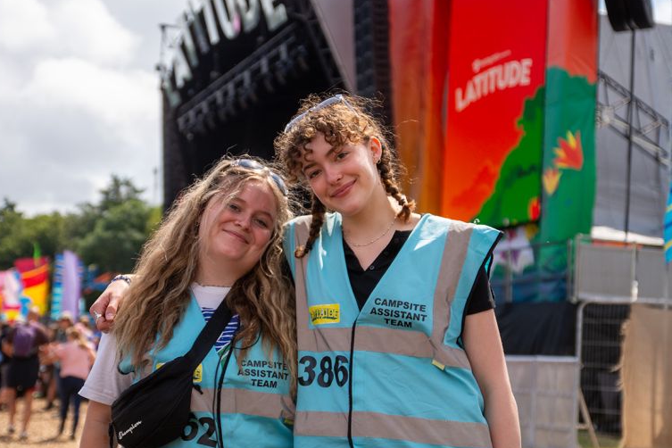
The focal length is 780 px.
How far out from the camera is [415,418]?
2.10 meters

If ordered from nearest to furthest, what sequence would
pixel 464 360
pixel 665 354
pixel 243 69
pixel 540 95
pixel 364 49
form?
pixel 464 360
pixel 665 354
pixel 540 95
pixel 364 49
pixel 243 69

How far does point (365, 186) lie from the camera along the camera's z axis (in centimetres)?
231

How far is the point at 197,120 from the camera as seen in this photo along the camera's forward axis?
66.1 ft

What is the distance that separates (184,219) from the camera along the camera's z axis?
2602 millimetres

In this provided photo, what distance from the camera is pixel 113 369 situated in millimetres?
2320

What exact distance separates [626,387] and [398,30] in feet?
22.3

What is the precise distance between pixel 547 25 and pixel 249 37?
8966mm

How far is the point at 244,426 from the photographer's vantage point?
7.19 feet

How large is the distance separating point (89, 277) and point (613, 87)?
3732cm

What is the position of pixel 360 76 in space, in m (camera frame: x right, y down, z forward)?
(0.40, -2.44, 12.83)

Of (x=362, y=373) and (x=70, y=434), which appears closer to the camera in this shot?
(x=362, y=373)

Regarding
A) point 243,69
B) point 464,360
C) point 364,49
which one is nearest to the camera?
point 464,360

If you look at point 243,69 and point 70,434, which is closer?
point 70,434

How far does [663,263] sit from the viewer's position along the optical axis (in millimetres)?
10034

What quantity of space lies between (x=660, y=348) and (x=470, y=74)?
4991 mm

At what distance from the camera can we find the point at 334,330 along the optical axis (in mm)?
2197

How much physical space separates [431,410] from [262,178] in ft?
3.02

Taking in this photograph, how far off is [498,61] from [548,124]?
5.01 feet

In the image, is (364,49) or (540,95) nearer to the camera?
(540,95)

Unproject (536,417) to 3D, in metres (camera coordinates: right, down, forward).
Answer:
(2.30, 2.21, 8.94)

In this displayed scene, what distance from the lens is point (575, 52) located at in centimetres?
1049

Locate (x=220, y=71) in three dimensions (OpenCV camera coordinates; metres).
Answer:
(-2.84, -3.76, 19.18)
